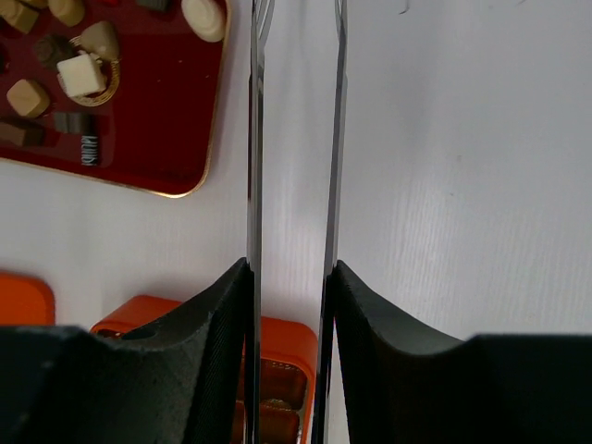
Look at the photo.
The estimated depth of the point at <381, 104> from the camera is 279 mm.
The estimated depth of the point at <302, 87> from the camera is 282 mm.
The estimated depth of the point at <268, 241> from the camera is 308 mm.
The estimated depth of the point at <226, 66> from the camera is 285 mm.
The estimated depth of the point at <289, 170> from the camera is 295 mm.
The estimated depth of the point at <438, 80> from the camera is 271 mm.
